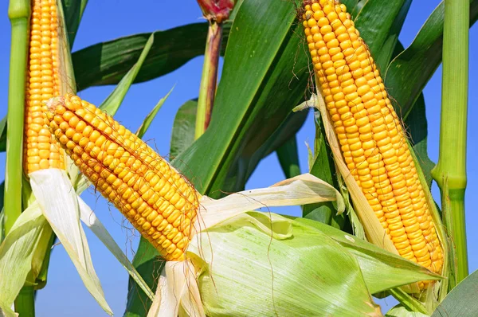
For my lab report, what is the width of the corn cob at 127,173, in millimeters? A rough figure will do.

47 mm

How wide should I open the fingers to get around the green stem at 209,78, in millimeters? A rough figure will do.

15 mm

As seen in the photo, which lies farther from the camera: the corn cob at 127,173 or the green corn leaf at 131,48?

The green corn leaf

